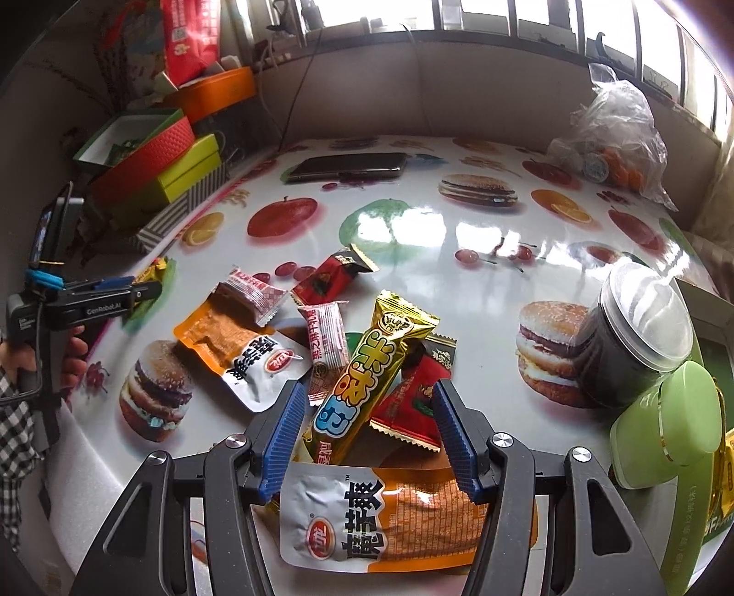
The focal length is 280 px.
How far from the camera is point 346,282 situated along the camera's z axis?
205 mm

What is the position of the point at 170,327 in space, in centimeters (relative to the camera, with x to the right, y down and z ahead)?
(-17.4, 1.3, 20.9)

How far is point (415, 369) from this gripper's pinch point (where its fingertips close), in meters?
0.025

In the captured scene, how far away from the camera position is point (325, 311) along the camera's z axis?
0.172 m

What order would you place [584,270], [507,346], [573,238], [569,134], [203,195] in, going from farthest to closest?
[203,195]
[569,134]
[573,238]
[584,270]
[507,346]

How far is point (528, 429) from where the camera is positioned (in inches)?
4.90

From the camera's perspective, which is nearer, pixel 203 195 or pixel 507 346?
pixel 507 346

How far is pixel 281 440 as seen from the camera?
0.084 m

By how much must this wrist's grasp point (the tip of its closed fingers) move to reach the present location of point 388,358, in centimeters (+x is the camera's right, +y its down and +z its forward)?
(0.9, -1.5, 0.2)

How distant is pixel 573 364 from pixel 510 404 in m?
0.054

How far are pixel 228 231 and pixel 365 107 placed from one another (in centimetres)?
37.5

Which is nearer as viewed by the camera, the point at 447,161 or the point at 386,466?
the point at 386,466

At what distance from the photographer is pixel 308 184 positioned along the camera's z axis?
0.344 metres

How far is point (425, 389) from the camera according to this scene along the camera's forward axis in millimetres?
133

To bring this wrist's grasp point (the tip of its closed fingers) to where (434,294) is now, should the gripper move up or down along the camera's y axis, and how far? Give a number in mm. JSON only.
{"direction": "up", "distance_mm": 49}

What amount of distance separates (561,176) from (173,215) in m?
0.592

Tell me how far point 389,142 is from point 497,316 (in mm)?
391

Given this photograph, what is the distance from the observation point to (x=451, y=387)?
0.108 metres

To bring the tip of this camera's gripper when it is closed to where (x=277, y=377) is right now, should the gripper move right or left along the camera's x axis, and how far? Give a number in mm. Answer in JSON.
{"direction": "left", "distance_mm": 54}

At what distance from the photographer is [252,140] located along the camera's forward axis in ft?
1.693

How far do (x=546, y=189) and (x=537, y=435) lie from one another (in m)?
0.304

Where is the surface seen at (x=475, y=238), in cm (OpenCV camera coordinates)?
(9.5, -6.5, 22.7)

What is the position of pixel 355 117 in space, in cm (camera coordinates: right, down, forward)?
(-2.1, -38.5, 46.3)

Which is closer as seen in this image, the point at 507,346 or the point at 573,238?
the point at 507,346

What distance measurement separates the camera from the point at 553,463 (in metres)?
0.065

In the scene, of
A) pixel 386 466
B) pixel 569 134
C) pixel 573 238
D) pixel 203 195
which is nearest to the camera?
pixel 386 466

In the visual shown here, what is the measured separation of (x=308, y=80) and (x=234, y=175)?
248mm
